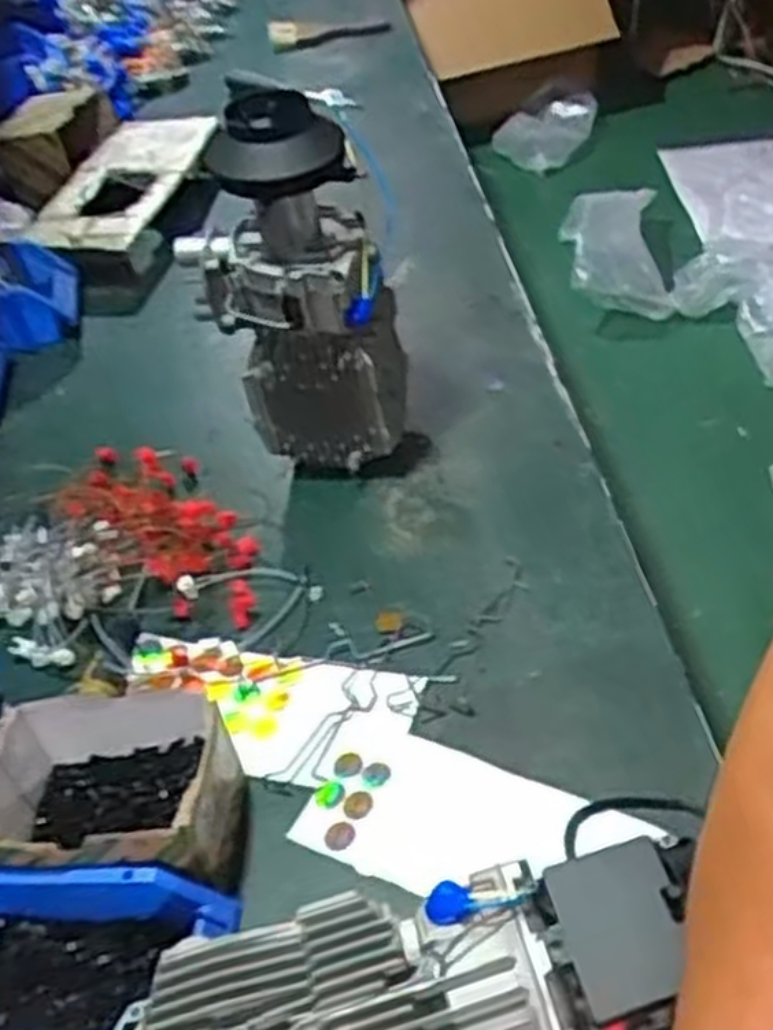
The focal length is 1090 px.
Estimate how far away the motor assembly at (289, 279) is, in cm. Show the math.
Edge pixels: (240, 89), (350, 473)
True span ≈ 34.6 cm
Apparent span = √((350 - 240)² + (473 - 89)²) = 399 px
Distance from the camera = focal length × true span / apparent span = 1090 × 34.6 / 399 = 94.5 cm
